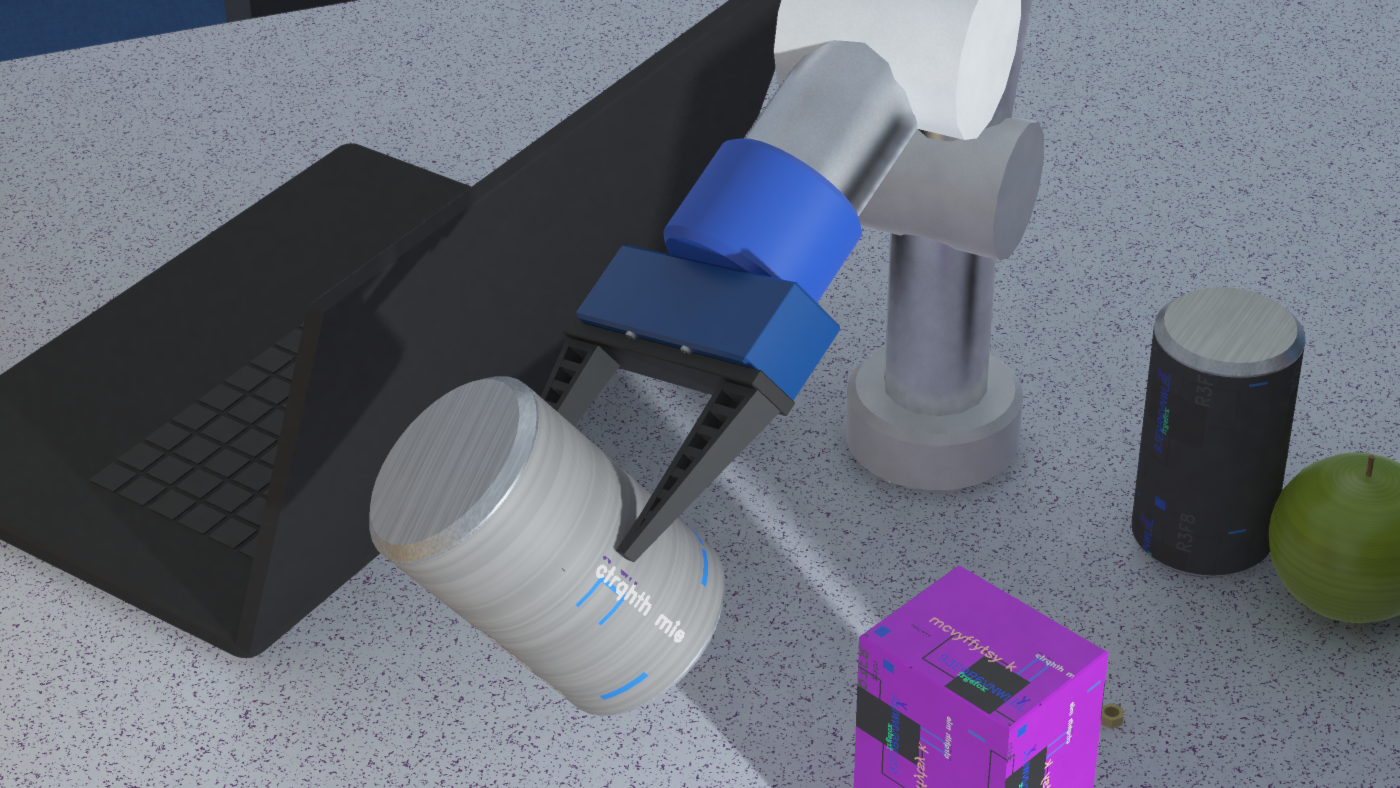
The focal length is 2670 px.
Distance from camera: which is greater, the point at (1286, 134) or the nut located at (1113, 712)?
The point at (1286, 134).
Checking: how far is the can located at (544, 547) from my camera right now?
87cm.
What's the depth to the laptop located at (445, 307)?
113cm.
Find the depth of the point at (714, 520).
126cm.
Camera-to-point at (1165, 338) range?
117cm.
How far is the point at (1315, 227) from me, looking through this camera?
146cm.
